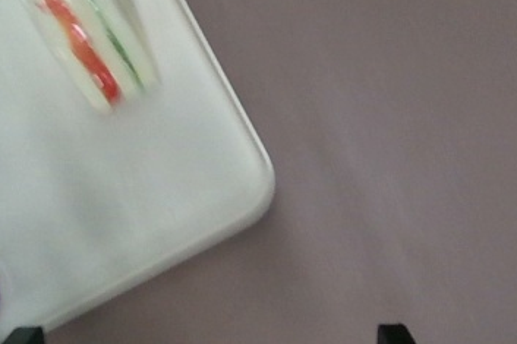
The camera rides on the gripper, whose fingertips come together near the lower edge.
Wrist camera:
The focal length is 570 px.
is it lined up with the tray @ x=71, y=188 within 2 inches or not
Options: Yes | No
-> No
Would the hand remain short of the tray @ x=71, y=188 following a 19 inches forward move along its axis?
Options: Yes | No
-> No
